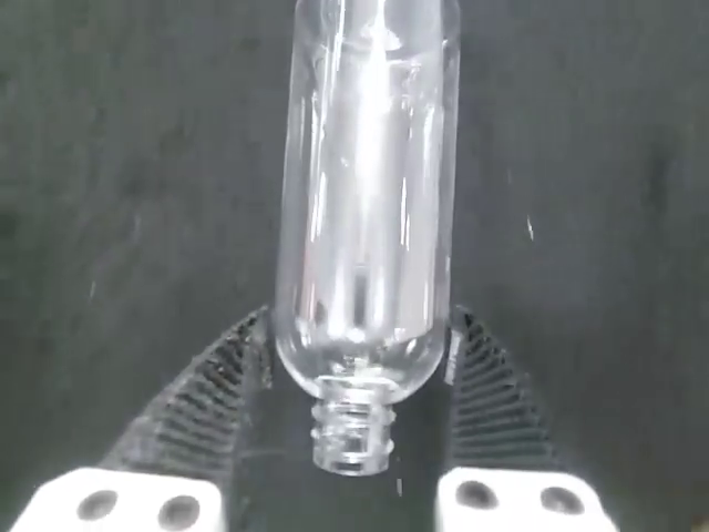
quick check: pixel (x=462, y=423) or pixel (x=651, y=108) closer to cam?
pixel (x=462, y=423)
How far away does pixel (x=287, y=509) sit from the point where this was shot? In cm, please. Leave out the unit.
16.3
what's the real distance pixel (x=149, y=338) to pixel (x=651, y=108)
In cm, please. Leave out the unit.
16.7
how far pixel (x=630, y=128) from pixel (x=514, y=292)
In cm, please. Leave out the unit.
6.1
